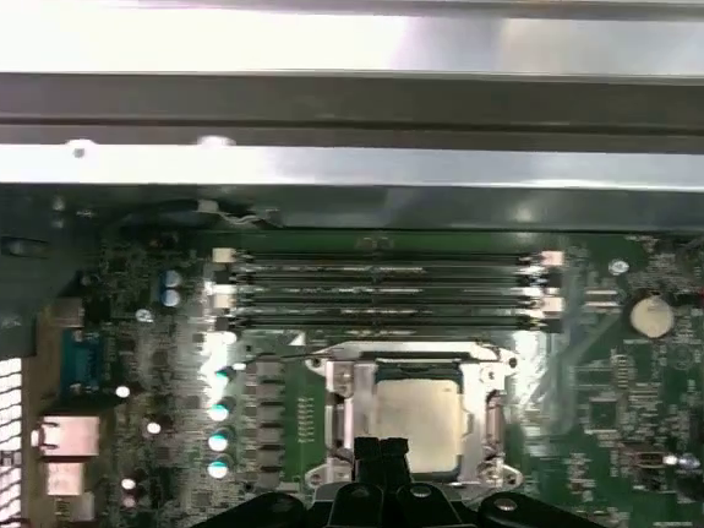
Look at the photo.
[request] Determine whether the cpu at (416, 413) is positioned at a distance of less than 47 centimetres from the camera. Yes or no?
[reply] Yes
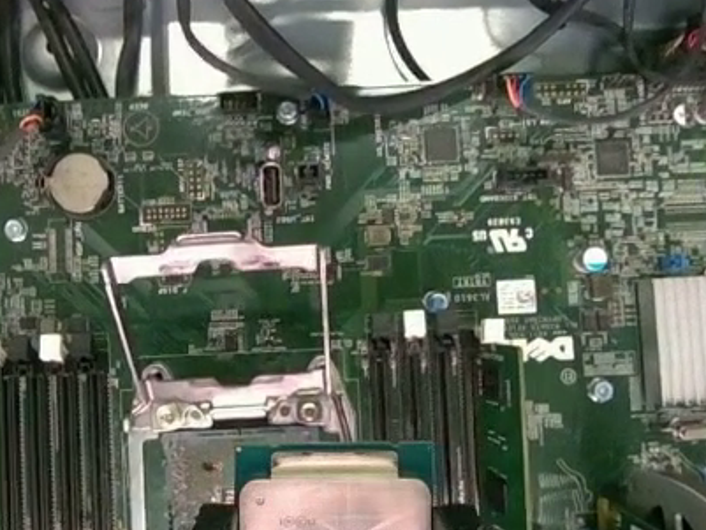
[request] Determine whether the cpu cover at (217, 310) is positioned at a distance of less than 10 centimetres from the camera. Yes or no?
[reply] No
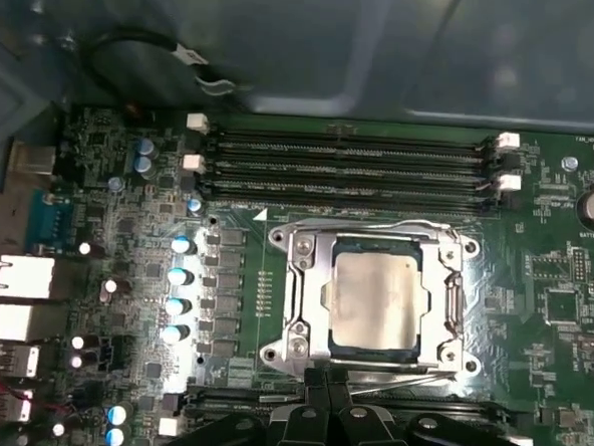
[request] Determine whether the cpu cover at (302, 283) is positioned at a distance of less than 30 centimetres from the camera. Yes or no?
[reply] Yes
